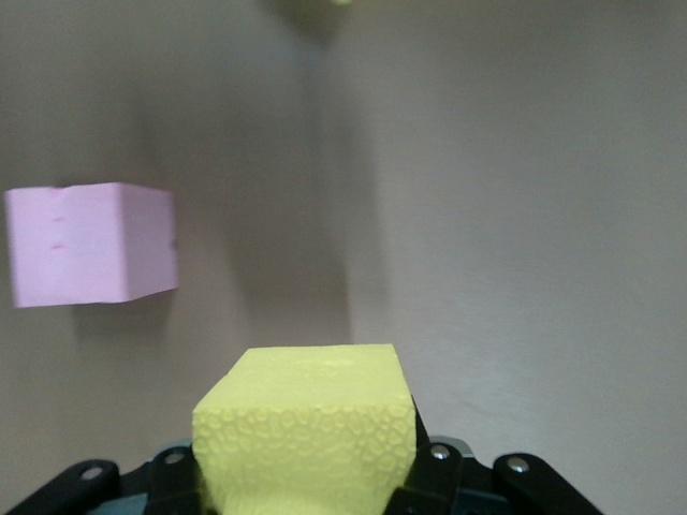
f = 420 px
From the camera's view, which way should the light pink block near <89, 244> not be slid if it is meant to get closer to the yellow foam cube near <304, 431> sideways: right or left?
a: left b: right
a
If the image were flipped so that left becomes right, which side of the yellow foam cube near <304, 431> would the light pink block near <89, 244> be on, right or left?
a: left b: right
b
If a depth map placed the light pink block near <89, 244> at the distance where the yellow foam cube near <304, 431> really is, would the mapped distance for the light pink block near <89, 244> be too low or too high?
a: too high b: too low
b
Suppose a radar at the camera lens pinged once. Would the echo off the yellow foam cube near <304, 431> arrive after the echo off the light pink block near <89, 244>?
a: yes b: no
b
